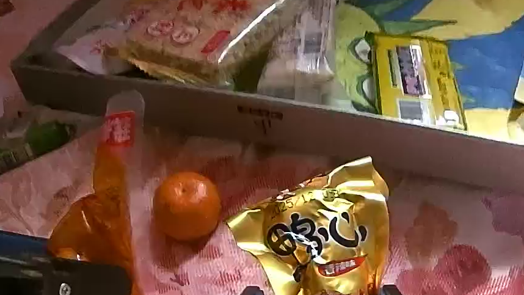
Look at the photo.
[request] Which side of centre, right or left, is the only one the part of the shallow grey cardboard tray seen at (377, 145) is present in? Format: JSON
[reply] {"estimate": "right"}
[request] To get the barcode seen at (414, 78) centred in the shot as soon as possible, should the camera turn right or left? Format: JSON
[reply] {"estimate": "right"}
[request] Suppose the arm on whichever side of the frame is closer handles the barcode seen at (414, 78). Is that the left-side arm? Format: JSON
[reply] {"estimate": "no"}
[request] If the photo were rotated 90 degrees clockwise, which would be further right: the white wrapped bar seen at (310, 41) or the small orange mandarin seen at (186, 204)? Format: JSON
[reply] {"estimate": "the white wrapped bar"}
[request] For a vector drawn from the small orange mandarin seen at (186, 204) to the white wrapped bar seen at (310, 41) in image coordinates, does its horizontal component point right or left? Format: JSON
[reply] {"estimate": "right"}
